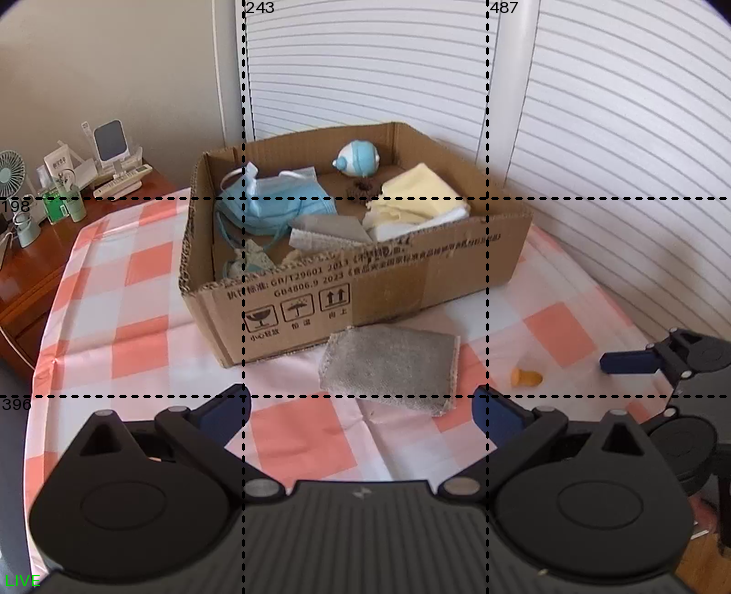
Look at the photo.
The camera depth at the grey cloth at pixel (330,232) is 25.5 cm.
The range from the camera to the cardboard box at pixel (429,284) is 24.3 cm.
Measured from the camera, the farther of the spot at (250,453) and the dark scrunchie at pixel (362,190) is the dark scrunchie at pixel (362,190).
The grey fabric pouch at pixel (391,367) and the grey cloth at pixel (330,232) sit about 11.1 cm from each other.
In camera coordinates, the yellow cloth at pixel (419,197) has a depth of 30.5 cm.
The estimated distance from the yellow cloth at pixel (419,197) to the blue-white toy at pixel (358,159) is 10.9 cm.
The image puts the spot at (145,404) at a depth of 20.4 cm.
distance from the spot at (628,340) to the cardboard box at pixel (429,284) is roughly 20.7 cm
